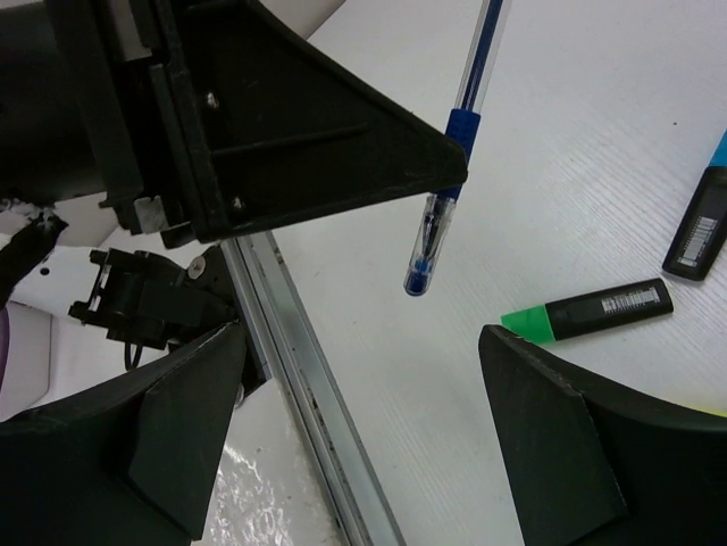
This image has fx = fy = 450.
the point at (721, 345) depth (from camera)	10.4 inches.
the point at (74, 43) or the metal rail at (307, 387) in front	The point at (74, 43).
range offset the point at (667, 253) behind the point at (173, 515)	7.6 inches.
